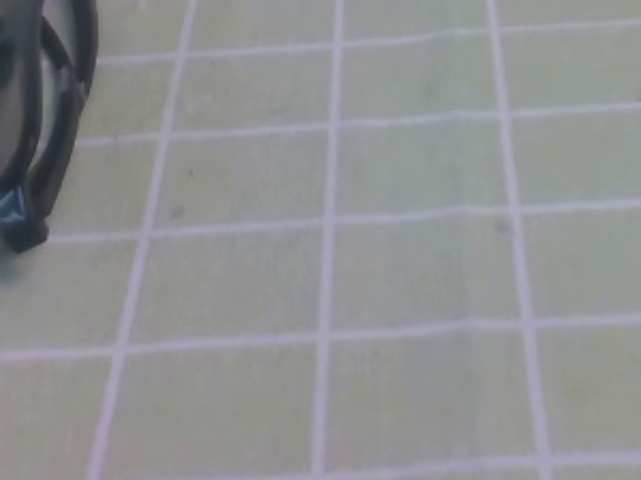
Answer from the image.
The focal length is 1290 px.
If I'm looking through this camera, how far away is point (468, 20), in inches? That's 16.6 in.
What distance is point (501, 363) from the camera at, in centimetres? That's 31.4 cm.
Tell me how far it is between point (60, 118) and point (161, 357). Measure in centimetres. 9.5 cm or so.
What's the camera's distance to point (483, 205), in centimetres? Estimated at 35.6 cm.
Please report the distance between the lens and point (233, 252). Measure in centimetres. Maybe 35.4 cm.
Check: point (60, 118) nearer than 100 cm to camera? Yep.
